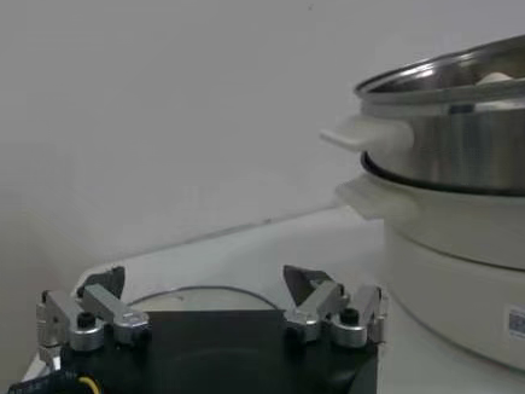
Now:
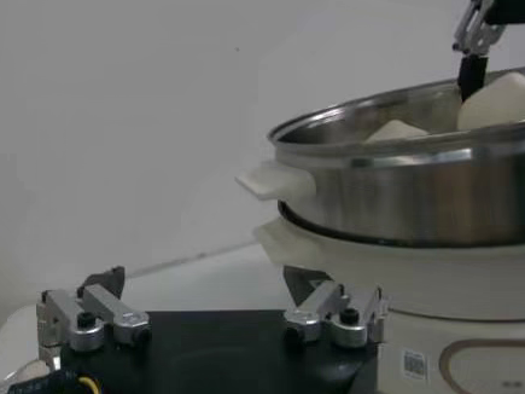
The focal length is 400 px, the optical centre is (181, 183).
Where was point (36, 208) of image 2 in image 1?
[109, 171]
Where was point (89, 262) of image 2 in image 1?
[159, 225]
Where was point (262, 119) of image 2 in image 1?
[337, 80]
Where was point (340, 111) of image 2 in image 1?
[435, 65]
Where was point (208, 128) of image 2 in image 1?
[279, 91]
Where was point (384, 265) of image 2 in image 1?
[490, 217]
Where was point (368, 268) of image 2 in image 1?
[471, 222]
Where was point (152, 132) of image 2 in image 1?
[222, 96]
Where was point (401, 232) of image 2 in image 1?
[514, 181]
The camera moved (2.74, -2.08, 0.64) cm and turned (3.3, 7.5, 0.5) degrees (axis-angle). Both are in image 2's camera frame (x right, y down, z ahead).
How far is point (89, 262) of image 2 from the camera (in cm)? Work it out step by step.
Match in image 1: (159, 225)
Lens distortion: small
Without the rotation = (159, 225) rotated by (-3.3, -7.5, -0.5) degrees = (106, 250)
Disparity in x = 106 - 89 = 17 px
Pixels from centre = 106 - 181 = -75 px
Depth = (focal length * move right - pixels from centre * move ahead) / disparity = (400 * 2.74 - (-75) * 0.64) / 17 = (1096 - (-48)) / 17 = 1144 / 17 = 67.3 cm
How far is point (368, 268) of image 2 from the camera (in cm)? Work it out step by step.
Match in image 1: (471, 222)
Lens distortion: small
Without the rotation = (471, 222) rotated by (-3.3, -7.5, -0.5) degrees = (400, 239)
Disparity in x = 400 - 368 = 32 px
Pixels from centre = 400 - 181 = 219 px
Depth = (focal length * move right - pixels from centre * move ahead) / disparity = (400 * 2.74 - 219 * 0.64) / 32 = (1096 - 140.16) / 32 = 955.84 / 32 = 29.9 cm
